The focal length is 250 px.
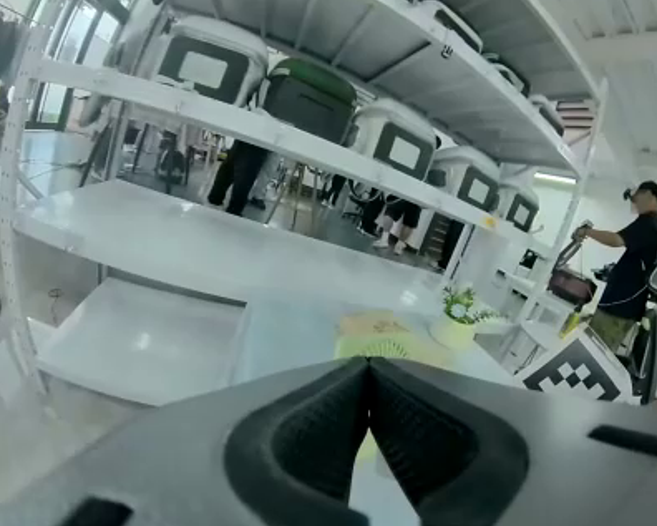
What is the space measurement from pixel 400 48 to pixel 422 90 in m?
0.271

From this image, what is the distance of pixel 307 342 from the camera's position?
49.3cm

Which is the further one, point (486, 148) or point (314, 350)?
point (486, 148)

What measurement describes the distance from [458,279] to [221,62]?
1686 mm

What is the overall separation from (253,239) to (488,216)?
847 millimetres

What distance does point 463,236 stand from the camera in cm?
152.7

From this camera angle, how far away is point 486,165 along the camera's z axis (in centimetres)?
82.9

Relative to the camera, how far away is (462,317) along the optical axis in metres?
0.598

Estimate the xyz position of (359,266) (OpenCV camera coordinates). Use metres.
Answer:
(0.133, 0.016, 1.091)

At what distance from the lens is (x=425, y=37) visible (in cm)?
46.3

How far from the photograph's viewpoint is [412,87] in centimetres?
85.2

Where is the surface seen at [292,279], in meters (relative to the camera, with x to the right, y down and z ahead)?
(-0.105, 0.049, 0.740)

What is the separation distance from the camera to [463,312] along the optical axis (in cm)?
56.8

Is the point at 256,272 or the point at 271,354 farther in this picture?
the point at 256,272

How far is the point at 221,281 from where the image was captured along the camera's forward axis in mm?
599

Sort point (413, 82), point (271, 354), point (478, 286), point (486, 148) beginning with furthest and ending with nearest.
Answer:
point (478, 286) > point (486, 148) > point (413, 82) > point (271, 354)

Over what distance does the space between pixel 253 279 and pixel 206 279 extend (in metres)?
0.119

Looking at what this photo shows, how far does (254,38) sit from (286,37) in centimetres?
40.1

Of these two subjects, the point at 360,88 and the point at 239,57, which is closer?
the point at 239,57

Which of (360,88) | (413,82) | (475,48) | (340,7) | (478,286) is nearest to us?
(340,7)

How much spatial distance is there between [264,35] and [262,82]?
18.57 inches

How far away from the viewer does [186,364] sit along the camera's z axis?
0.470m

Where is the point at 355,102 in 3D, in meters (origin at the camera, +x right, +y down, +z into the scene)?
(0.076, -0.514, 0.699)
